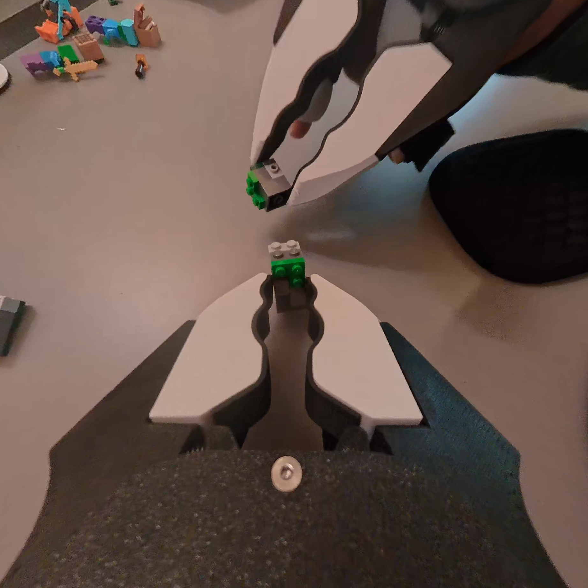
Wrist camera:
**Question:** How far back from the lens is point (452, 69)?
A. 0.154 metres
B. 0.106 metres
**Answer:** B

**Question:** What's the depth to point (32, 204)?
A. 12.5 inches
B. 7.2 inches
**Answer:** B

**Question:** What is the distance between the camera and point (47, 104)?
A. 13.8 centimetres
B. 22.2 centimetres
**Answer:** B

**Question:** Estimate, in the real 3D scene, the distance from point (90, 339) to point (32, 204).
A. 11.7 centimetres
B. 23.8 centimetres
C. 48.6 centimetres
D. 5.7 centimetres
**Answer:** A

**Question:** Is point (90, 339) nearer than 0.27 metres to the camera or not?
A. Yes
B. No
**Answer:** A

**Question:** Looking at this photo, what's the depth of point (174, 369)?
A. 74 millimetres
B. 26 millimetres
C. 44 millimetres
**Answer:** A

